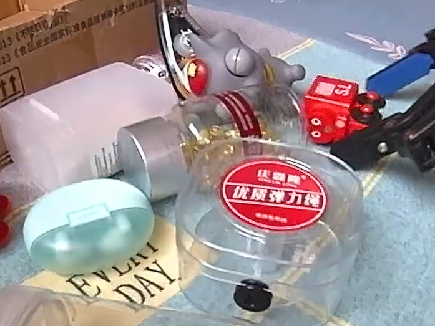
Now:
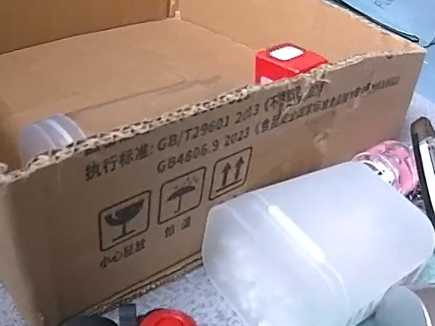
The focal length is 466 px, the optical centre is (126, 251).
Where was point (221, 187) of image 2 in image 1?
[4, 98]
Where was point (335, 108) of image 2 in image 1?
[89, 28]
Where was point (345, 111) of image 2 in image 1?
[102, 29]
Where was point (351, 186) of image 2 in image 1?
[103, 76]
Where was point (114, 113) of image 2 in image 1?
out of view
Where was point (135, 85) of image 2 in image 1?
out of view
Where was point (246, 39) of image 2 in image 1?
hidden
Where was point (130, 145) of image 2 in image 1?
out of view
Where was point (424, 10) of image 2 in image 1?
out of view
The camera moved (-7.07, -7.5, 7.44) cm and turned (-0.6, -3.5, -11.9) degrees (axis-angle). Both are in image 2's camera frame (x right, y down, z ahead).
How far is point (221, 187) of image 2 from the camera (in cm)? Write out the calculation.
Same point in image 1: (4, 98)
Lens distortion: too large to triangulate
Depth by eye ~ 17.4 cm
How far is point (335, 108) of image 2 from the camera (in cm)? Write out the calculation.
Same point in image 1: (89, 28)
Lens distortion: too large to triangulate
Depth by eye ~ 18.6 cm
